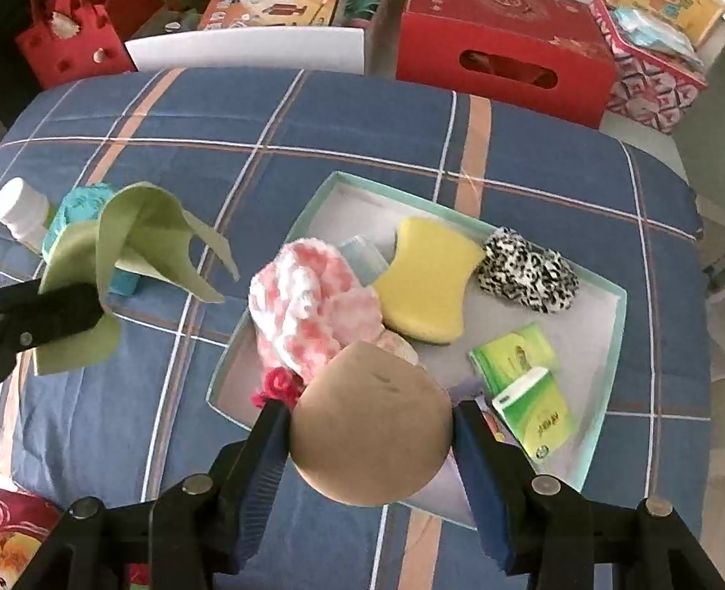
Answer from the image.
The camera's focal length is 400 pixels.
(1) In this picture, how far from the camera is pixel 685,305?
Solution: approximately 12.8 inches
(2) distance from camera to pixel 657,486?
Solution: approximately 10.2 inches
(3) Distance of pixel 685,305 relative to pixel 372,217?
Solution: approximately 13.7 inches
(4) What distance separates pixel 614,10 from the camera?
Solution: approximately 17.2 inches
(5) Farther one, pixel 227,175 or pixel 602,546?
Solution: pixel 227,175
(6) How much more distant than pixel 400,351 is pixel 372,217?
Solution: approximately 3.3 inches
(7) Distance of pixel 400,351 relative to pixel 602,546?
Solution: approximately 8.8 inches
